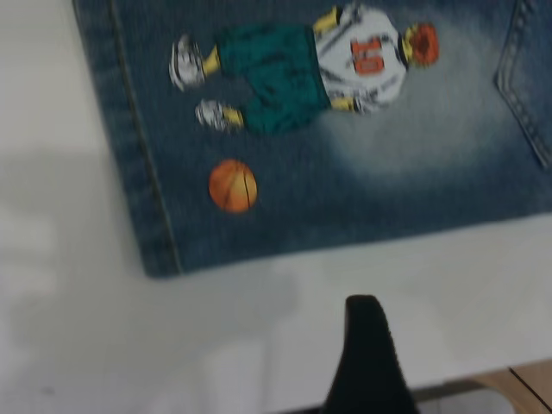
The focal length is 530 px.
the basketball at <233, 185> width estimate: 0.024 m.
